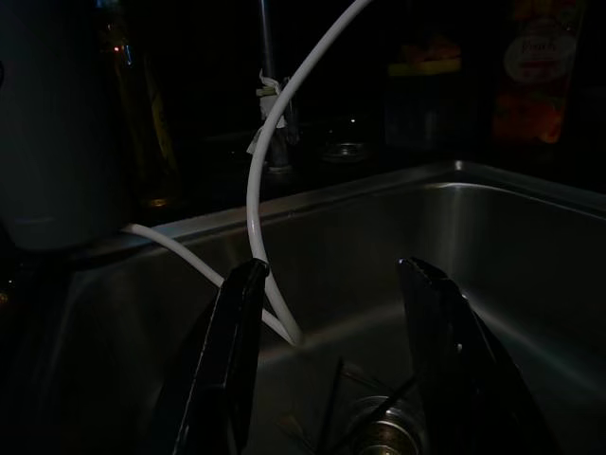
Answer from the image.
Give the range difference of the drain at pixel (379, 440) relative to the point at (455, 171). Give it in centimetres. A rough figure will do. -13
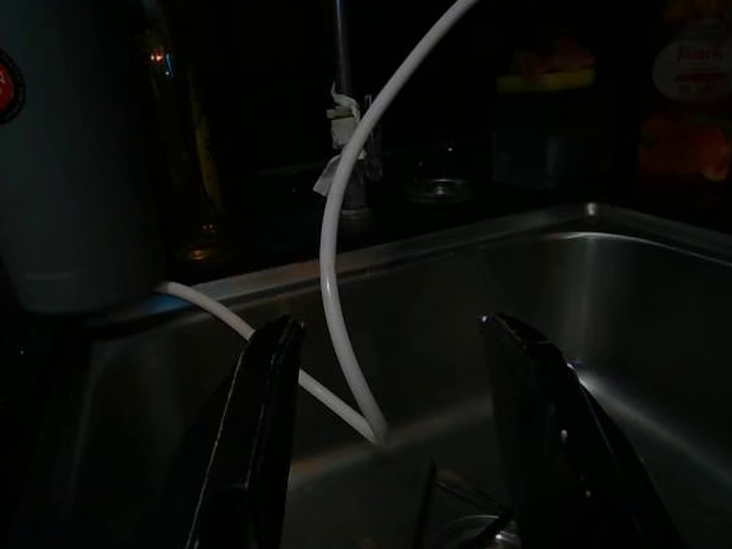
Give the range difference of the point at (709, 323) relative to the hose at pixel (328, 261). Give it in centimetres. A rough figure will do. 12
